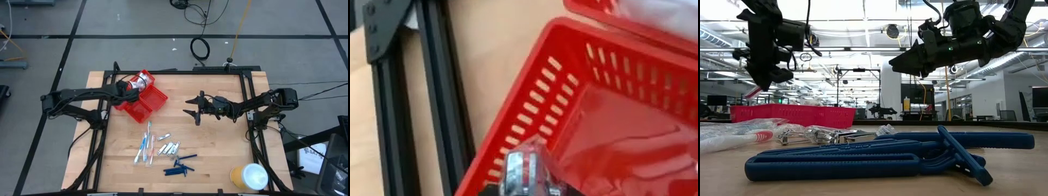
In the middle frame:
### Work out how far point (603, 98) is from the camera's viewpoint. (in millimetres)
217 millimetres

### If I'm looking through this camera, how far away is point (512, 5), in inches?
10.6 inches

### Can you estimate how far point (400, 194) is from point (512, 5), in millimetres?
167 millimetres

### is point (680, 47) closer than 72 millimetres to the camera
no

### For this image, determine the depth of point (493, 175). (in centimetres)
19.1 centimetres

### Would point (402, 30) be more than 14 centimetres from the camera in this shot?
yes

